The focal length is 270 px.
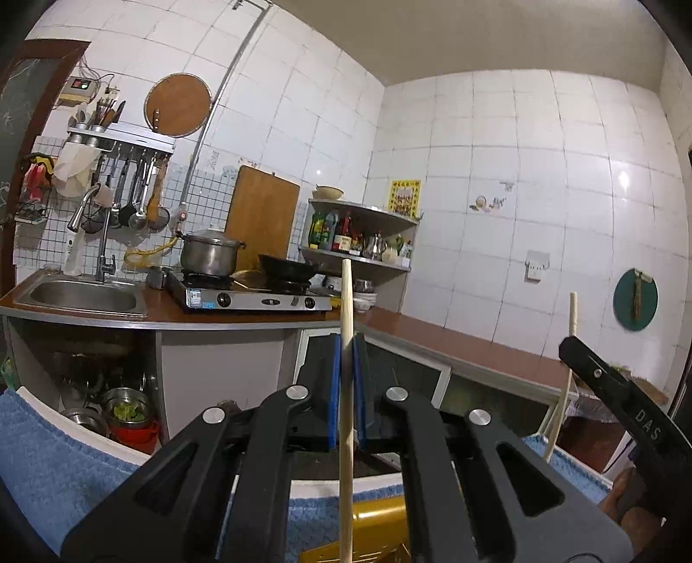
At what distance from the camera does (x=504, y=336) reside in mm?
1327

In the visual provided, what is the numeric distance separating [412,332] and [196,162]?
1396 mm

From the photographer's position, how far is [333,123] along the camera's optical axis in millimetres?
1733

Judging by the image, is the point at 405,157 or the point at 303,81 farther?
the point at 405,157

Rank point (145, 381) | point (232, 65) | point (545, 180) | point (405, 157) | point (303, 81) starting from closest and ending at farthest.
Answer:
point (145, 381), point (232, 65), point (545, 180), point (303, 81), point (405, 157)

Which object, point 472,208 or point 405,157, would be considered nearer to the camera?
point 472,208

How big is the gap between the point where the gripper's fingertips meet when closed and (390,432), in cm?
6.5

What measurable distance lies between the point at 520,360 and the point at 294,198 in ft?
5.118

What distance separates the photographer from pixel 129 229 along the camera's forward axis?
0.909 meters

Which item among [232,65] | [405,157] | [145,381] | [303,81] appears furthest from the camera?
[405,157]

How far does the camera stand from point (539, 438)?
390 mm

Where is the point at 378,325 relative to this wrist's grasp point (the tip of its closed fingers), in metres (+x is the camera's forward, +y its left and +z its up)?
(1.203, -0.167, -0.212)

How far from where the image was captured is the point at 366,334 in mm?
1259

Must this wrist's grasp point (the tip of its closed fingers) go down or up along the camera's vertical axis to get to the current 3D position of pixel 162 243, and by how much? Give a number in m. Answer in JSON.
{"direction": "up", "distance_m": 0.194}

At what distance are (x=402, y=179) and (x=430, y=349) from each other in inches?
52.22

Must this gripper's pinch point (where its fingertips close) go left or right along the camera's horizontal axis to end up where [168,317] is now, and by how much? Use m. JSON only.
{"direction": "left", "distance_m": 0.563}

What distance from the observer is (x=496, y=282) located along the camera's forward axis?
139.6 centimetres

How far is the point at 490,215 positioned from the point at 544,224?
1.157ft

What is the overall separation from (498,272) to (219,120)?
1.789m

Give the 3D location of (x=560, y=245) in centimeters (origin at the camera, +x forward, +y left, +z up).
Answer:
(114.3, -121.0, 17.1)

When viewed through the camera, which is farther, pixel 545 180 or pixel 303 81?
pixel 303 81

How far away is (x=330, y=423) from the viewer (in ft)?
0.230

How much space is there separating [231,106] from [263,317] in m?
1.152

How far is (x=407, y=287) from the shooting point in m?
1.782

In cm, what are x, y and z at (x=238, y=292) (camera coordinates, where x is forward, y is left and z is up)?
(94.0, 40.1, -5.9)

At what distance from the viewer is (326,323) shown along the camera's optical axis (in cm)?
119.7

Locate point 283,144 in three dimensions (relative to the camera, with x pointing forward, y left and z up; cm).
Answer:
(148.1, 38.1, 80.9)
